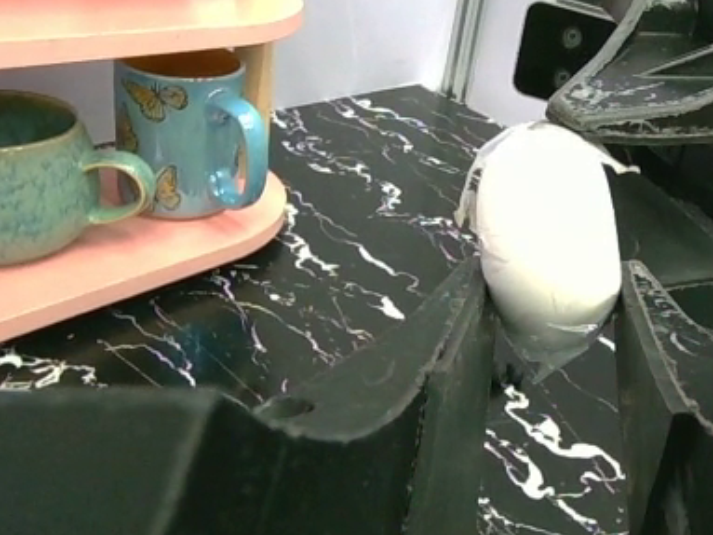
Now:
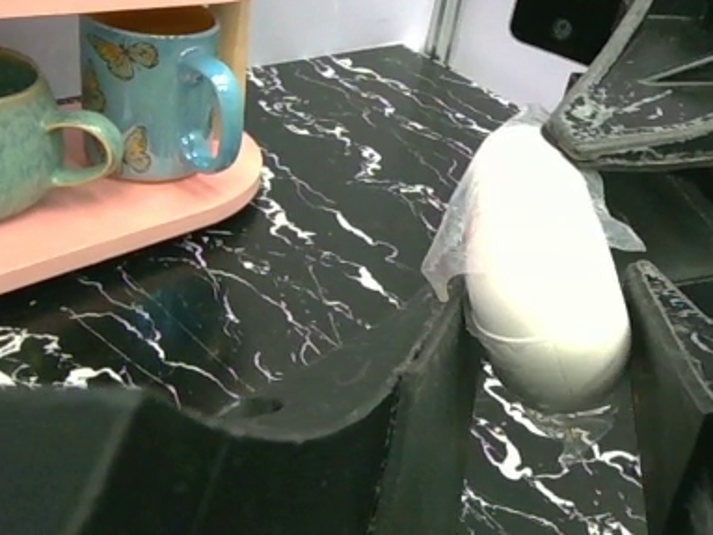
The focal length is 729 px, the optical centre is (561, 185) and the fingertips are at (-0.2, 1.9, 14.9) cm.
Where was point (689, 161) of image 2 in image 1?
[685, 136]
